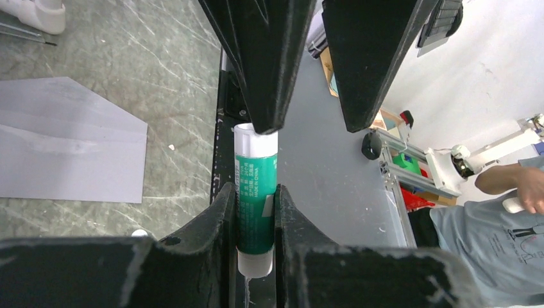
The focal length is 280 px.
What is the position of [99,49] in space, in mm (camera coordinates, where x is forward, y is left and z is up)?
(455, 286, 176)

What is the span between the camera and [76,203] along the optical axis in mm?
345

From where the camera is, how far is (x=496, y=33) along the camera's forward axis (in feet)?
3.744

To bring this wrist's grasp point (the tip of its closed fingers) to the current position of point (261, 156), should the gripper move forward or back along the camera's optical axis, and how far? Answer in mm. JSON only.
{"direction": "back", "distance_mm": 35}

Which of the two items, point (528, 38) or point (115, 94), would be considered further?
point (528, 38)

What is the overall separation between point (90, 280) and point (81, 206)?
15.29 inches

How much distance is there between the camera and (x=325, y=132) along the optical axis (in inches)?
28.32

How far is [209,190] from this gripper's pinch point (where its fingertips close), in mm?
328

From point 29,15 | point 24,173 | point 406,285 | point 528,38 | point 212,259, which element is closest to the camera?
point 406,285

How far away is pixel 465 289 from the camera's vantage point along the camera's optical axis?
0.030 meters

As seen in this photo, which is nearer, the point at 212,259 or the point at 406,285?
the point at 406,285

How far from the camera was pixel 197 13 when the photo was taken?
2.088 ft

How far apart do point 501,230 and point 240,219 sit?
3.422 feet

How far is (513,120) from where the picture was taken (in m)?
1.774

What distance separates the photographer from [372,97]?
0.419ft

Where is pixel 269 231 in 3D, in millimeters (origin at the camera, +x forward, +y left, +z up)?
(128, 1, -35)

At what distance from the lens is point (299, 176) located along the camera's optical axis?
0.593 metres

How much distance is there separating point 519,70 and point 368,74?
5.727ft

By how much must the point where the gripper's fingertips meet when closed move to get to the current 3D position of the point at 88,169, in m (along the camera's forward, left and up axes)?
(0.217, 0.237, 0.000)

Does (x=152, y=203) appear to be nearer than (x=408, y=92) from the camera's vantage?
Yes

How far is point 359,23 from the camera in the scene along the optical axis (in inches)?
5.10

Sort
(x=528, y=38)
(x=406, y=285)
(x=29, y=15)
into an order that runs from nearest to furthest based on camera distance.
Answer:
(x=406, y=285) < (x=29, y=15) < (x=528, y=38)

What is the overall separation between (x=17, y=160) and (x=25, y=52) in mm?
169

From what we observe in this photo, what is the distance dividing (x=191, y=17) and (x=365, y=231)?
0.630 m

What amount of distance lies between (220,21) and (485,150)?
103.4 cm

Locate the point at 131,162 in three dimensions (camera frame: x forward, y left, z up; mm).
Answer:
(403, 204, -9)

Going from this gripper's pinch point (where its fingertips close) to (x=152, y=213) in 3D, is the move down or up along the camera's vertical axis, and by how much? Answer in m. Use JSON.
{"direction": "down", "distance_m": 0.065}
